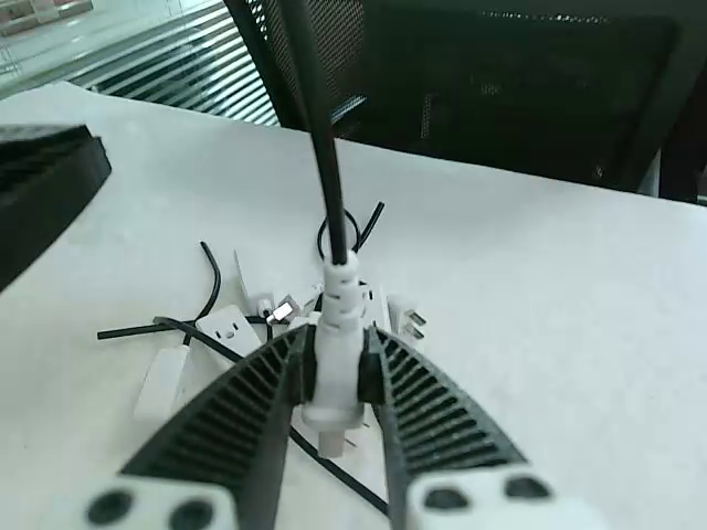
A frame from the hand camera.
Operator: Estimate how far from the lens the white plug at column 334, row 370 is. Measure in mm. A rough figure will do.
Robot: 124 millimetres from the camera.
Operator: How far is the spot at column 147, row 265 from where the picture was taken? Measure in mm. A rough figure will do.
Robot: Roughly 418 millimetres.
Operator: How far is the spot at column 523, row 265 to the white plug at column 334, row 370? Measure in mm. A rough figure will do.
Robot: Somewhere around 300 millimetres.
